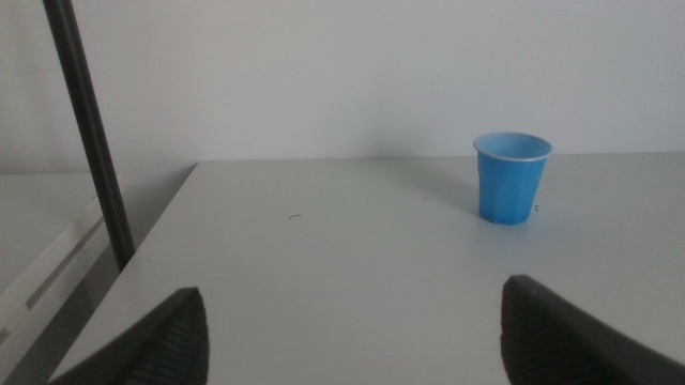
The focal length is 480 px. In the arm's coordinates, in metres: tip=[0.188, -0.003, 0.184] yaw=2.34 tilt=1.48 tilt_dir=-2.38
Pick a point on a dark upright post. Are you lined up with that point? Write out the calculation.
Dark upright post: pixel (92, 139)
Where the gripper would land if it went straight down: below the picture
Error right in the picture ~ -0.216 m
Error up in the picture ~ 0.307 m
Picture right, in the arm's axes = (cos(yaw), sin(yaw)) = (cos(2.34), sin(2.34)) = (-0.696, 0.718)
Picture up, in the arm's axes = (-sin(yaw), cos(yaw)) = (-0.718, -0.696)
Move = error right * picture right + error up * picture up = -0.216 * (-0.696, 0.718) + 0.307 * (-0.718, -0.696) = (-0.070, -0.369) m
Goal = tip + move = (0.188, -0.003) + (-0.070, -0.369) = (0.118, -0.372) m
Distance to move = sqrt((-0.070)**2 + (-0.369)**2) = 0.376 m
Lined up (within 0.02 m)? 0.376 >= 0.02, so no
